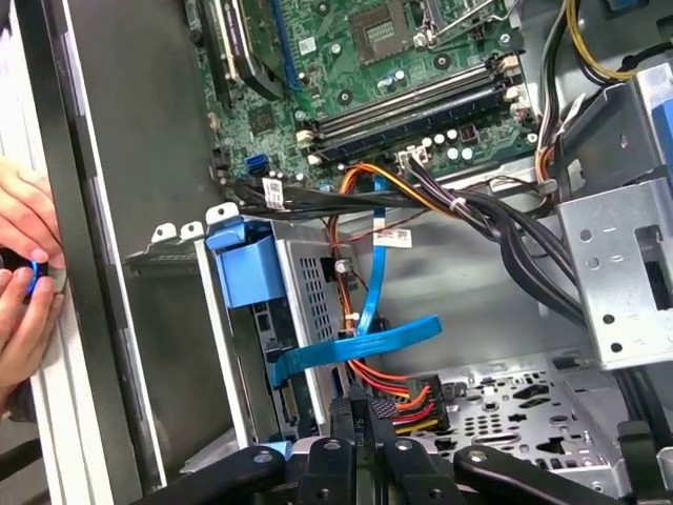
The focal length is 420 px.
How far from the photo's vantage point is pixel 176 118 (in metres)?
0.315

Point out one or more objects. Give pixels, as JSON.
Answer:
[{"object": "blue cable", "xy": [362, 338]}, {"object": "orange wires", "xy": [420, 399]}]

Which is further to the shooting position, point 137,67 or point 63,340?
point 63,340

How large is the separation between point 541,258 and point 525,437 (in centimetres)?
8.9

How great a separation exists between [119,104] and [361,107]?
166 mm

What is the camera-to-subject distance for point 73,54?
21.3 cm

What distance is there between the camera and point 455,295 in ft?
1.055

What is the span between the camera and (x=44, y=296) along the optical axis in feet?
1.345

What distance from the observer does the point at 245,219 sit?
0.196 m

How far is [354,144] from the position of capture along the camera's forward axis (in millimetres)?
296

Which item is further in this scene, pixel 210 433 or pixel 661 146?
pixel 210 433

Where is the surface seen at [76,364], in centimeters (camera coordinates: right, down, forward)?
(-27.3, 11.2, 43.6)

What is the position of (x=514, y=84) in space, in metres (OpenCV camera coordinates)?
(0.119, -0.115, 0.273)

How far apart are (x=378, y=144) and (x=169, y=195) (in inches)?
5.99

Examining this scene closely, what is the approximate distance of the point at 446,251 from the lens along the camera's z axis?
1.060 ft

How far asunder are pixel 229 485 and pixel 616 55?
339mm

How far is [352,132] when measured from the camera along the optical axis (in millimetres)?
320

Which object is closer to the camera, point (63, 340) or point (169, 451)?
point (169, 451)
